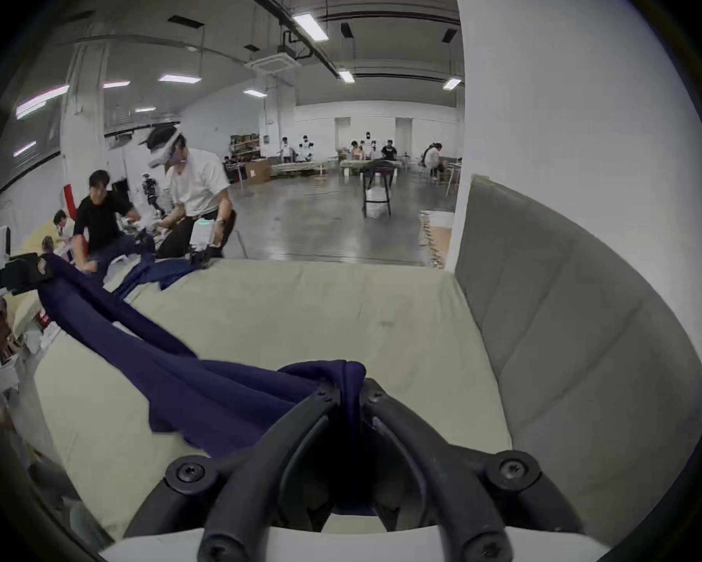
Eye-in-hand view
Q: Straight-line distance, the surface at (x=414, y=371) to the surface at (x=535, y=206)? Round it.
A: 44 cm
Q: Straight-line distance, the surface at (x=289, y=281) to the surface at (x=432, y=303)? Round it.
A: 50 cm
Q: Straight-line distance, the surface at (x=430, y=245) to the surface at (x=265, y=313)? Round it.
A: 188 cm
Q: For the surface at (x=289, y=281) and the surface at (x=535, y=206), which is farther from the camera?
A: the surface at (x=289, y=281)
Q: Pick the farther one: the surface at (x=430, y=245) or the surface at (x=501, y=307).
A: the surface at (x=430, y=245)
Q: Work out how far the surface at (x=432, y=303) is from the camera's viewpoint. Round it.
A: 66 cm
